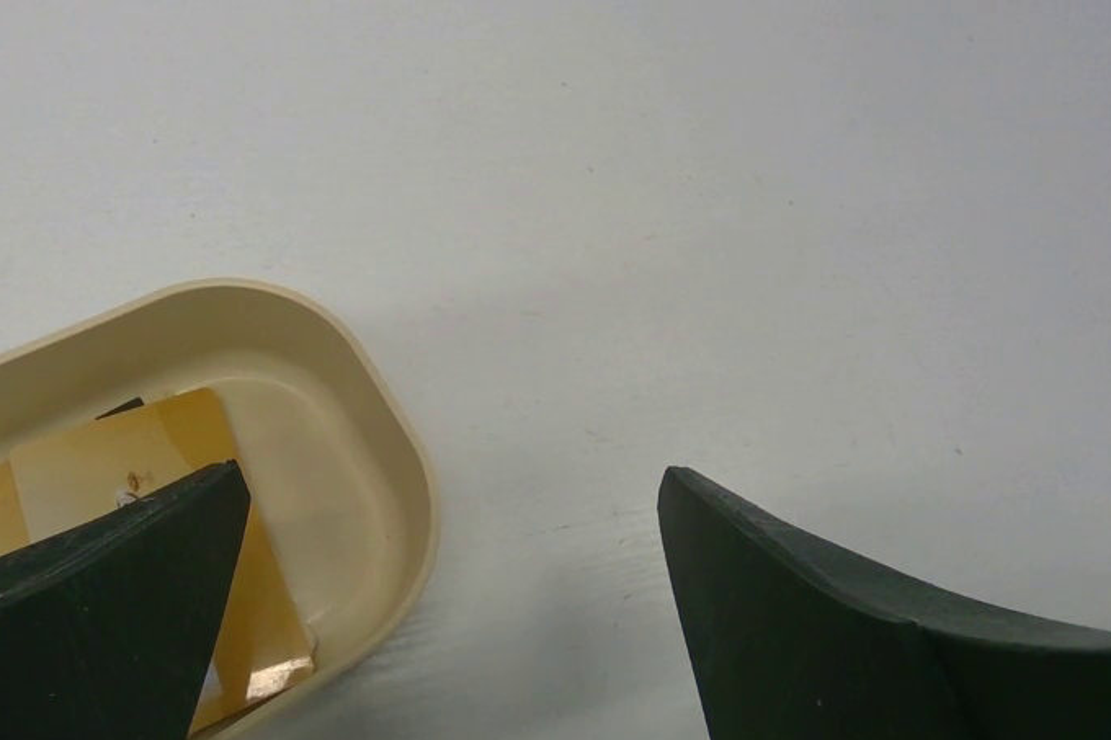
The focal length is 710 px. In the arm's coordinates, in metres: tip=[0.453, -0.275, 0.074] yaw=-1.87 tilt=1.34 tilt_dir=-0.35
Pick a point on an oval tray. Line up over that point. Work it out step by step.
Oval tray: pixel (234, 335)
Where the gripper would land: (441, 504)
Offset right in the image ≈ -0.056 m
Offset up in the image ≈ 0.049 m
Image right, in the arm's axes = (cos(yaw), sin(yaw)) = (cos(-1.87), sin(-1.87)) = (-0.295, -0.956)
Image up, in the arm's axes = (-sin(yaw), cos(yaw)) = (0.956, -0.295)
Move = offset right · image right + offset up · image up = -0.056 · (-0.295, -0.956) + 0.049 · (0.956, -0.295) = (0.063, 0.039) m
Target = tip + move = (0.453, -0.275) + (0.063, 0.039) = (0.516, -0.236) m
Length of the move = √(0.063² + 0.039²) = 0.074 m
Lined up before moving (within 0.02 m)? 0.074 ≥ 0.02, so no
